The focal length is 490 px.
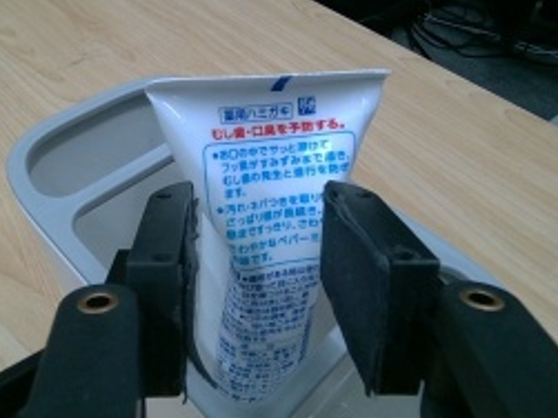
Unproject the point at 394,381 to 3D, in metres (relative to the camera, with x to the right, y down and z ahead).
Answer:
(0.017, 0.026, 0.078)

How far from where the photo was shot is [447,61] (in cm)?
172.3

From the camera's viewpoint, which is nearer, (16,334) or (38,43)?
(16,334)

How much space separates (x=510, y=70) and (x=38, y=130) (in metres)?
1.845

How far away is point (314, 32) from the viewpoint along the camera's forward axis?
0.426m

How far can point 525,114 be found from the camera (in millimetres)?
378

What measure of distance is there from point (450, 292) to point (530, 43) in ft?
6.850

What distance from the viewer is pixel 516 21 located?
1.799 meters

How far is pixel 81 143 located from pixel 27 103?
196mm

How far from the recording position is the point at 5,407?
0.191 feet

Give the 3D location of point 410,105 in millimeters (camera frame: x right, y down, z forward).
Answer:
(96, -77, 370)

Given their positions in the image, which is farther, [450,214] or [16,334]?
[450,214]

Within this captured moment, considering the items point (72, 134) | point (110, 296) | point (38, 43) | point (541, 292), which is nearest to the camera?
point (110, 296)

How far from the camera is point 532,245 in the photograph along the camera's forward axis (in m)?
0.296

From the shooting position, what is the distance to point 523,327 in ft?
0.215

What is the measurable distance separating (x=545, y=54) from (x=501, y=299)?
2.026m

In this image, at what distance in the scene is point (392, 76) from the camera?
1.291ft

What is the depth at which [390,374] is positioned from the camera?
0.077 meters

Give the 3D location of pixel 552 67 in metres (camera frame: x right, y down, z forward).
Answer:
(0.928, -0.487, 1.753)

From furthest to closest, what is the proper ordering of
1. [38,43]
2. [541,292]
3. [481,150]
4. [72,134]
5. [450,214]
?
1. [38,43]
2. [481,150]
3. [450,214]
4. [541,292]
5. [72,134]

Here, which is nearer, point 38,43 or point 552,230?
point 552,230

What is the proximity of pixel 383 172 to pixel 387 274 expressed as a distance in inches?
10.04

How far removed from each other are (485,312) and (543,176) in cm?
30.6
